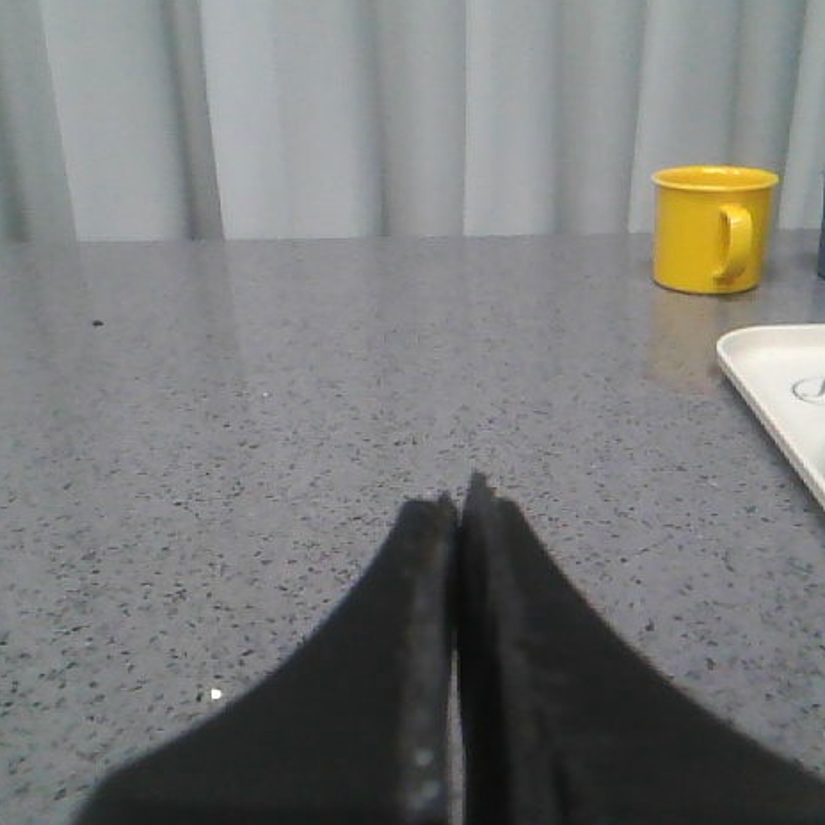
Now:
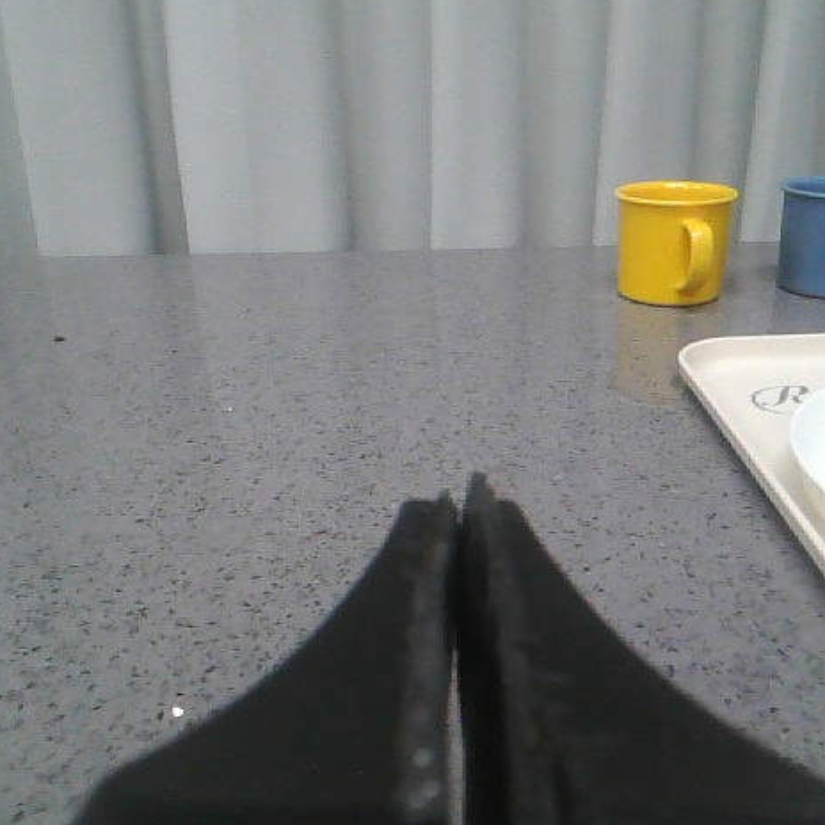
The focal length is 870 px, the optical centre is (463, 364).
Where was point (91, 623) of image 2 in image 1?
[130, 604]
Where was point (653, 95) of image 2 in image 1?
[692, 79]
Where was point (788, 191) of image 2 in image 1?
out of view
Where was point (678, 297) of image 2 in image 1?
[715, 285]
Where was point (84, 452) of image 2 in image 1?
[123, 435]
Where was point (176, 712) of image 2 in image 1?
[215, 694]
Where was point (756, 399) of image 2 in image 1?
[796, 389]
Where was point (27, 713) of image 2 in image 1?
[69, 692]
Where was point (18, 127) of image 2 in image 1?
[57, 112]
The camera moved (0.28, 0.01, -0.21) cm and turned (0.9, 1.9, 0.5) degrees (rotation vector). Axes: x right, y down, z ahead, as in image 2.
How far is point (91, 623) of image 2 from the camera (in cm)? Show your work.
Match in image 1: (130, 604)
Lens distortion: small
Without the rotation = (130, 604) rotated by (-0.9, -1.9, -0.5) degrees = (97, 625)
Shift in x = 97 - 91 = 6 px, too small to triangulate
Depth by eye ≈ 26.3 cm
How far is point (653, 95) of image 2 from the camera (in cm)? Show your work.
Match in image 1: (692, 79)
Lens distortion: small
Without the rotation = (692, 79) rotated by (-0.9, -1.9, -0.5) degrees = (658, 94)
Shift in x = 658 - 653 = 5 px, too small to triangulate
Depth by eye ≈ 68.1 cm
